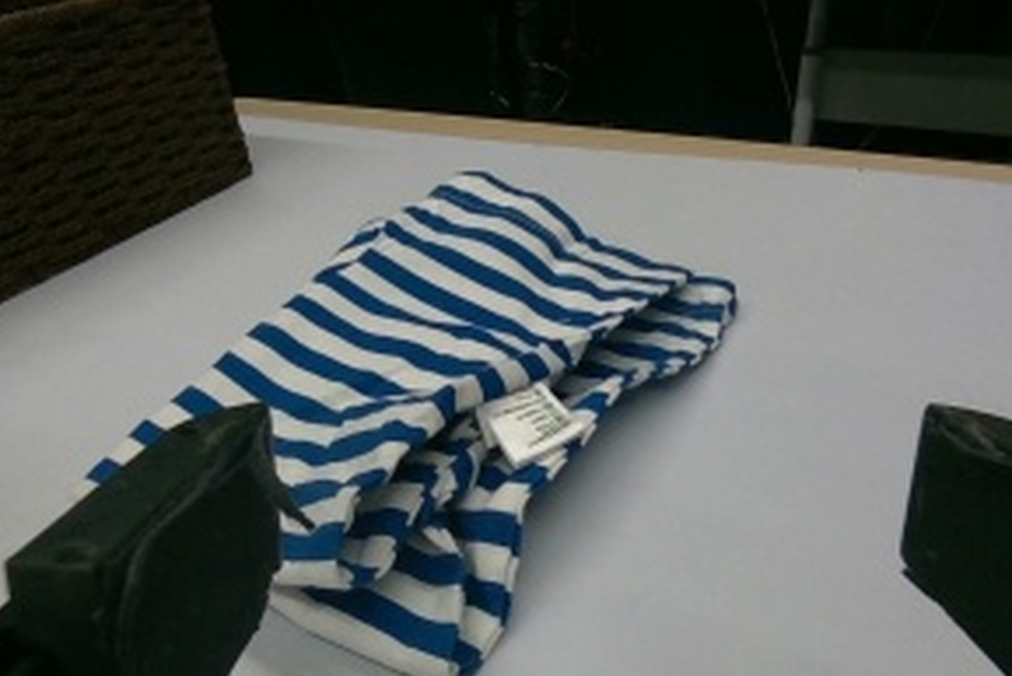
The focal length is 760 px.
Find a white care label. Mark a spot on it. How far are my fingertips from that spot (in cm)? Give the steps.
Where the fingertips would meet: at (584, 435), depth: about 11.2 cm
White care label: at (527, 422), depth: about 22.6 cm
Forward = object depth - fingertip depth = 22.6 - 11.2 = 11.4 cm
Right of the fingertips: about -0.8 cm
Down from the fingertips: about 0.3 cm
Distance = sqrt(forward^2 + right^2 + down^2) = sqrt(11.4^2 + (-0.8)^2 + 0.3^2) = 11.4 cm
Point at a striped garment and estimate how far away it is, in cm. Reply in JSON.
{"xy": [470, 302], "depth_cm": 29.3}
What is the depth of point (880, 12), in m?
1.560
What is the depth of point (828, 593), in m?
0.205
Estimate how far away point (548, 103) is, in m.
2.107
